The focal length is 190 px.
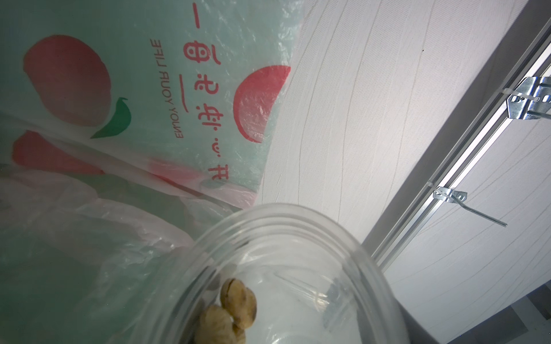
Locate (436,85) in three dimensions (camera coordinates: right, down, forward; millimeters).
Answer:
(286, -142, 359)

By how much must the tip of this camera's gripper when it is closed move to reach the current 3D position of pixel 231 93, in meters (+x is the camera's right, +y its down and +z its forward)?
(-0.037, -0.101, 0.046)

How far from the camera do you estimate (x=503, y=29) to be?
31.0 centimetres

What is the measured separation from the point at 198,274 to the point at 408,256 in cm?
58.8

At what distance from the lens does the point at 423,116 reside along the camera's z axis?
38.2 centimetres

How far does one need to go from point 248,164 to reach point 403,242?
1.404 feet

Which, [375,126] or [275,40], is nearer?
[275,40]

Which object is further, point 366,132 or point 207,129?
point 366,132

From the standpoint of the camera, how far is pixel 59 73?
125 millimetres

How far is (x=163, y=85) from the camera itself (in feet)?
0.45

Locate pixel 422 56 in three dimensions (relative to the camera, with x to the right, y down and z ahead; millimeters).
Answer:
(254, -188, 349)

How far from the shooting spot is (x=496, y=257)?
45.6 centimetres

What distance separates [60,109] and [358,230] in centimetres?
55.8

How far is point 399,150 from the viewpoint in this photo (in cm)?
41.6

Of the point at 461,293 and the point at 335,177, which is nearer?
the point at 335,177

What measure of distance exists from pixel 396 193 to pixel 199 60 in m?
0.47

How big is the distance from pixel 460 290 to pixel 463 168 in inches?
14.91

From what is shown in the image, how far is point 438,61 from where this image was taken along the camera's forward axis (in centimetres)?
34.5

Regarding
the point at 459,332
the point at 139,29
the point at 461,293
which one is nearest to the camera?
the point at 139,29

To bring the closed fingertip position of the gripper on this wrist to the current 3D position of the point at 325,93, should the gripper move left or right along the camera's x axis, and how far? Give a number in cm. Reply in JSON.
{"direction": "right", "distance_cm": 9.3}

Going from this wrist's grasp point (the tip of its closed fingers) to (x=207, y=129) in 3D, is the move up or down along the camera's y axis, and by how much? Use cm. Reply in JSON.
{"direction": "up", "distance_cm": 7.9}

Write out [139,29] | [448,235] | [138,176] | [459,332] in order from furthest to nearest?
[459,332], [448,235], [138,176], [139,29]

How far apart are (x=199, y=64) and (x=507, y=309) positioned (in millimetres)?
868

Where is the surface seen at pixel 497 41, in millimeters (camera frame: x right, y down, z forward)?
(355, -193, 316)

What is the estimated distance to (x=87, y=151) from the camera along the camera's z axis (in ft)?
0.45

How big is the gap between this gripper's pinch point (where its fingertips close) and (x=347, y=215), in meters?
0.45

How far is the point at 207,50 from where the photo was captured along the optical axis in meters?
0.13
